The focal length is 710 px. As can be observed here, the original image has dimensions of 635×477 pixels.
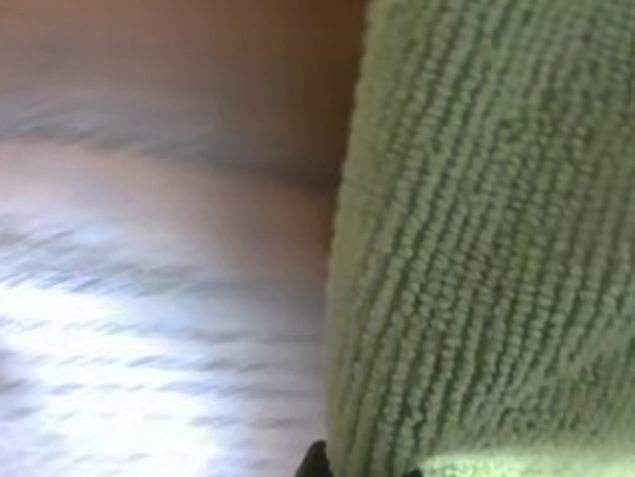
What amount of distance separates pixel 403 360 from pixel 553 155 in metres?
0.034

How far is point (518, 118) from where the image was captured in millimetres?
91

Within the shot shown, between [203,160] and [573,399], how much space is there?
0.204 feet

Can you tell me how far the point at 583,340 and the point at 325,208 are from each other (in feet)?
0.134

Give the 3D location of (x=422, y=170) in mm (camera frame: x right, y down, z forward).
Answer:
(14, -9, 92)

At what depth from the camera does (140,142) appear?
9.8 centimetres

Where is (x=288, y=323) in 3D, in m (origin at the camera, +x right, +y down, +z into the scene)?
(-0.004, 0.013, 0.107)

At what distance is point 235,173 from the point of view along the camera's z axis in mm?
99

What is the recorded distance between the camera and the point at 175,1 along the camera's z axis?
0.091m

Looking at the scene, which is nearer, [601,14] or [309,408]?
[601,14]

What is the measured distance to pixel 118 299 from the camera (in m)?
0.107

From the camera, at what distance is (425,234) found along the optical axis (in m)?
0.093

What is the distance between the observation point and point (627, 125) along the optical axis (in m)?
0.093

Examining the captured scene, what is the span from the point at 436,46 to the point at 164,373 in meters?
0.063

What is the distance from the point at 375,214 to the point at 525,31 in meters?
0.030

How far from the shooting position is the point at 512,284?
0.095 metres

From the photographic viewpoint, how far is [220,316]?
0.107 meters

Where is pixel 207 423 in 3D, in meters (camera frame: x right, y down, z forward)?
(-0.017, 0.029, 0.113)
